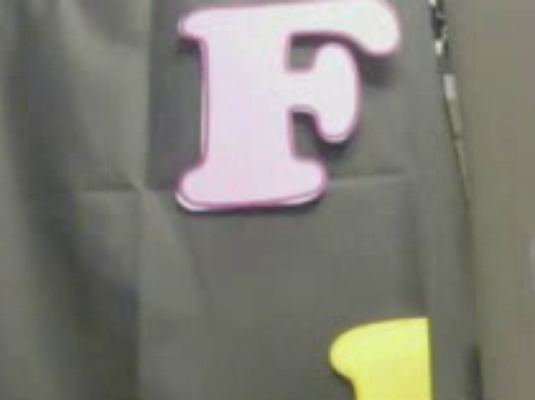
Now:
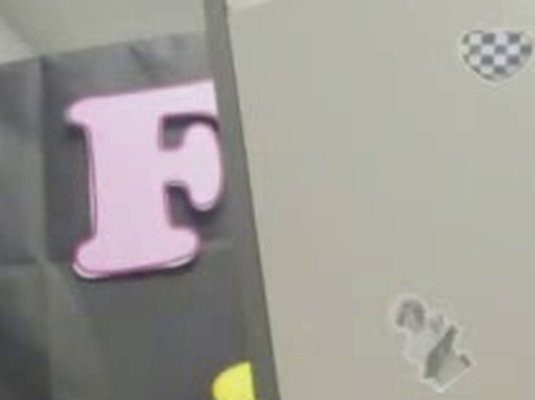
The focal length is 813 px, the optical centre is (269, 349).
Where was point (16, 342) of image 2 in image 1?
[102, 280]
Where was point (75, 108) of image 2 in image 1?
[191, 19]
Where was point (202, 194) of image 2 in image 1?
[334, 124]
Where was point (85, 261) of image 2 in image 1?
[190, 191]
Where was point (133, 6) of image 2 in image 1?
out of view
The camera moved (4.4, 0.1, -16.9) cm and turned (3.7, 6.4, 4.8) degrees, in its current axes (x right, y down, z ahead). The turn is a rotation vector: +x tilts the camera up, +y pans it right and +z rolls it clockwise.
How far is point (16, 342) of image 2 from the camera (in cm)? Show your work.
In image 1: (102, 280)
Lens distortion: too large to triangulate
Depth by eye: about 110.7 cm
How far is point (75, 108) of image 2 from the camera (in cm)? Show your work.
In image 1: (191, 19)
Lens distortion: too large to triangulate
Depth by eye: about 122.4 cm
